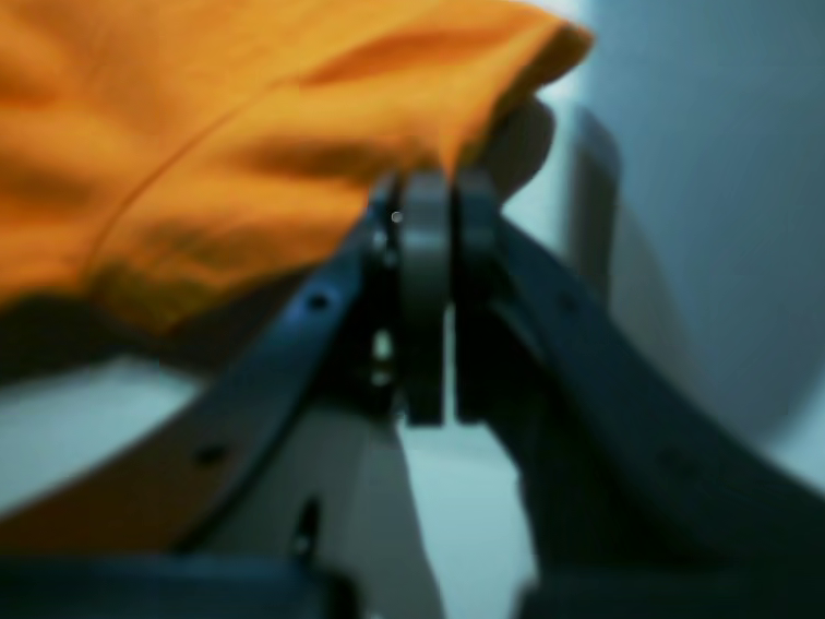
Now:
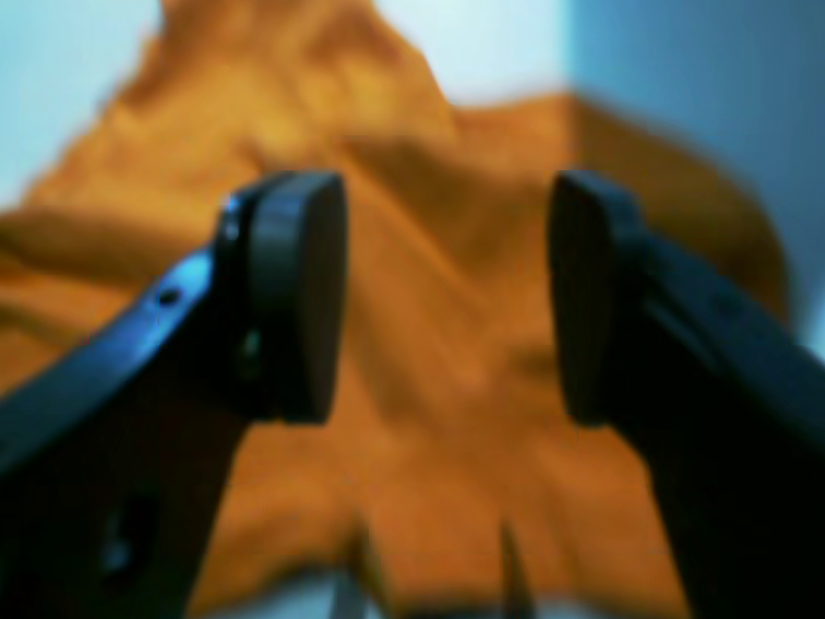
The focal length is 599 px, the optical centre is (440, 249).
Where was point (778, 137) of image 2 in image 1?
[812, 149]
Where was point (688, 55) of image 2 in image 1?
[718, 33]
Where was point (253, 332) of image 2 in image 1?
on the gripper
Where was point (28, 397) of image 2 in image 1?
on the gripper
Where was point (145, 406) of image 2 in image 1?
on the gripper
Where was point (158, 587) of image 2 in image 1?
on the gripper
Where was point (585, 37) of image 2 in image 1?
out of view
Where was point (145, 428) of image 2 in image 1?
on the gripper
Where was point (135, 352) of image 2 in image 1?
on the gripper
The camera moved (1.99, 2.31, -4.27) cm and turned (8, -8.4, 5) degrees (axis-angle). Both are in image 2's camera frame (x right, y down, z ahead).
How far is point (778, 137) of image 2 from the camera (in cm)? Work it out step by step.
Match in image 1: (812, 149)
Lens distortion: small
Without the rotation = (812, 149) rotated by (-8, 8.4, -5) degrees = (930, 188)
Disparity in x = 930 - 778 = 152 px
Pixels from centre = 930 - 440 = 490 px
Depth = (focal length * move right - pixels from centre * move ahead) / disparity = (599 * 1.99 - 490 * (-4.27)) / 152 = (1192.01 - (-2092.3)) / 152 = 3284.31 / 152 = 21.6 cm
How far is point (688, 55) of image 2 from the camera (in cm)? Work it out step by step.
Match in image 1: (718, 33)
Lens distortion: small
Without the rotation = (718, 33) rotated by (-8, 8.4, -5) degrees = (800, 83)
Disparity in x = 800 - 688 = 112 px
Pixels from centre = 800 - 440 = 360 px
Depth = (focal length * move right - pixels from centre * move ahead) / disparity = (599 * 1.99 - 360 * (-4.27)) / 112 = (1192.01 - (-1537.2)) / 112 = 2729.21 / 112 = 24.4 cm
